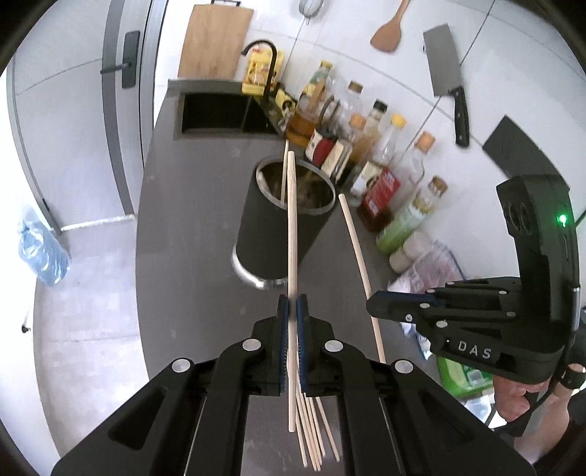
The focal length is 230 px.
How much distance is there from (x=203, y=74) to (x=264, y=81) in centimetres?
27.4

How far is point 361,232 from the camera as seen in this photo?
0.50 m

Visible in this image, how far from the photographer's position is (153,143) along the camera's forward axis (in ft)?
1.53

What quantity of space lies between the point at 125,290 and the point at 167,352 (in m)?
1.11

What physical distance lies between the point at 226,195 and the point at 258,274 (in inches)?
7.73

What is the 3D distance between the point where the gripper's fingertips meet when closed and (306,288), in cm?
24.2

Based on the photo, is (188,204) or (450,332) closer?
(450,332)

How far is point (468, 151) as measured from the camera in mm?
303

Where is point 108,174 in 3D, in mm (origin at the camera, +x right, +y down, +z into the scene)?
(-1056, -399, 914)

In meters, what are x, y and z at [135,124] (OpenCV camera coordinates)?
(-0.774, -0.589, 0.782)

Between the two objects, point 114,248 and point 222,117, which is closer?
point 222,117

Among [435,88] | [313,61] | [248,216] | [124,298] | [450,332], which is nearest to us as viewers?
[450,332]

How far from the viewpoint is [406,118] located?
41.0 cm

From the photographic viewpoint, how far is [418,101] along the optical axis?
368 millimetres

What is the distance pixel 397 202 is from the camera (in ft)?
1.54

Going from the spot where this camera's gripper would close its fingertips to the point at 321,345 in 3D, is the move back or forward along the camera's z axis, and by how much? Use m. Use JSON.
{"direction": "back", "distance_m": 0.048}

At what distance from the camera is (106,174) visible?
2.969ft

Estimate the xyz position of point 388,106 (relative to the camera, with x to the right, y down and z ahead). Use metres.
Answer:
(0.230, -0.338, 0.442)

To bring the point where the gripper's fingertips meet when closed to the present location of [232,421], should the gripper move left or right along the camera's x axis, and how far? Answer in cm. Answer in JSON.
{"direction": "left", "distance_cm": 1.6}

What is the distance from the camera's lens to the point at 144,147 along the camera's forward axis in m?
0.91

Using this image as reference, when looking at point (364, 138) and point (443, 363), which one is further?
point (364, 138)

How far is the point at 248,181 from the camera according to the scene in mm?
480

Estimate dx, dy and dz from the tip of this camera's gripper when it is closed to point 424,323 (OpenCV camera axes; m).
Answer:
(0.080, 0.013, -0.014)

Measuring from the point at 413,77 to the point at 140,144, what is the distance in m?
1.20

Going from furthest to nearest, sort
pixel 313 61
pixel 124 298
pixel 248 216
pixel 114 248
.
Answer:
pixel 114 248, pixel 124 298, pixel 313 61, pixel 248 216

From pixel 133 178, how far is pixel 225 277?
3.802 feet

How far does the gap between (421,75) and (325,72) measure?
321 mm
